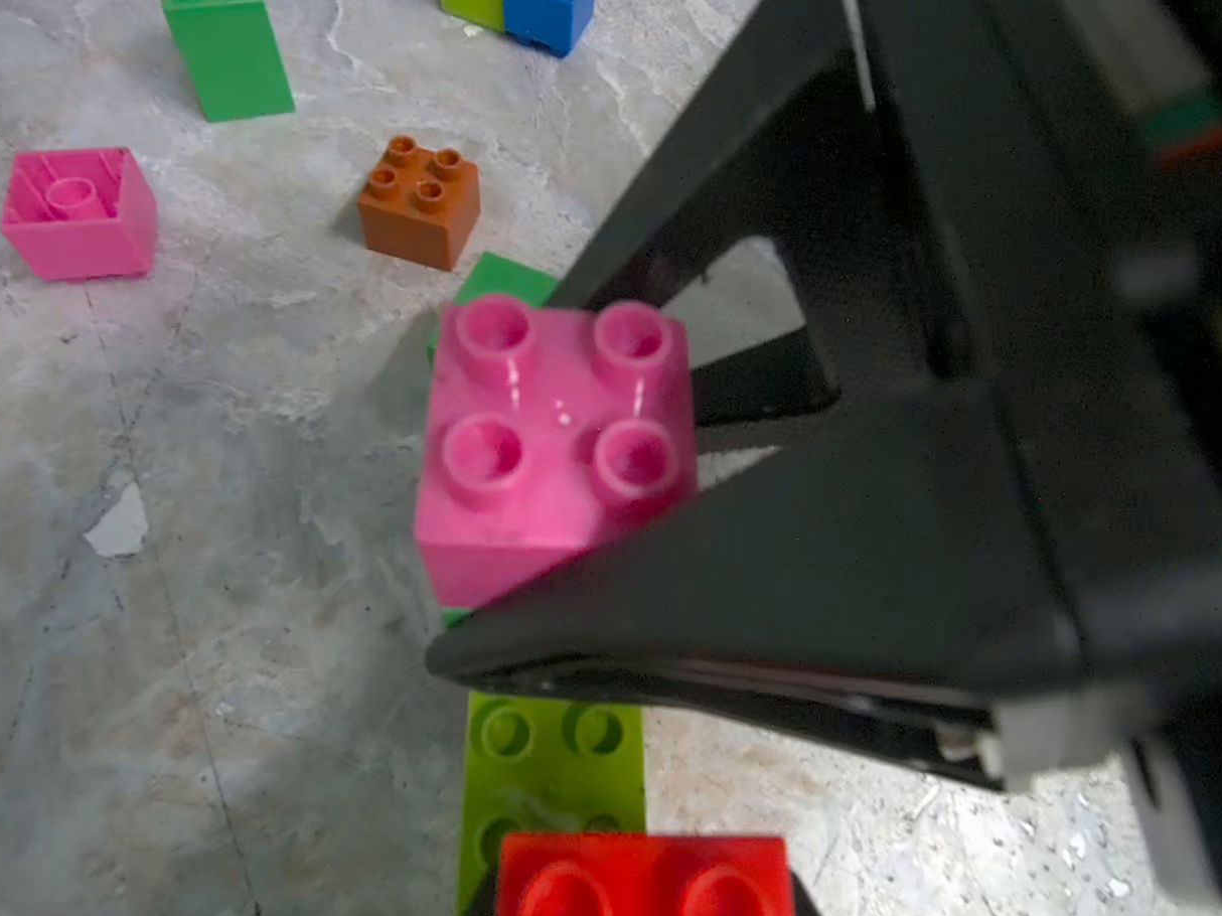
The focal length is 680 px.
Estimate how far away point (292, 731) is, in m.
0.17
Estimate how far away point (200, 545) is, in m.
0.19
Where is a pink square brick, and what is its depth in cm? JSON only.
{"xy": [562, 393], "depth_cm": 7.8}
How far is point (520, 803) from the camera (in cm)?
10.1
